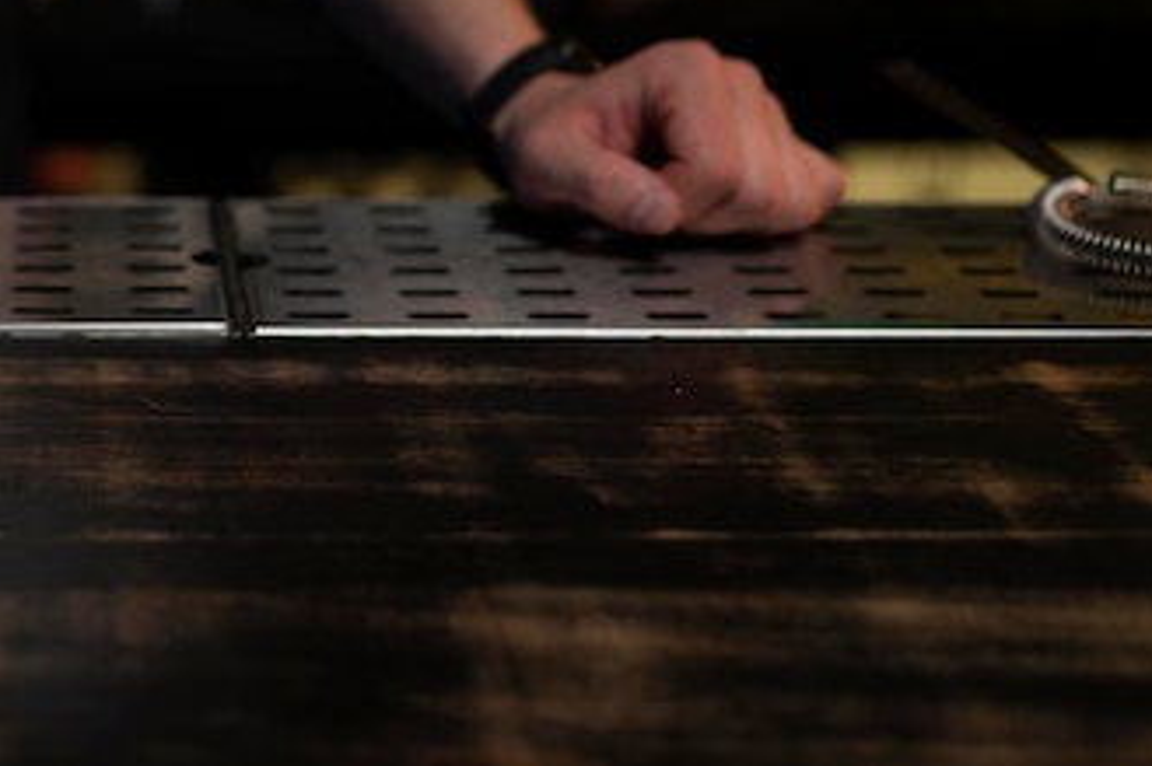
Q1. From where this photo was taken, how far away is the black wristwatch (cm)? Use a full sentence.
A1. The camera's distance to the black wristwatch comes out to 147 centimetres.

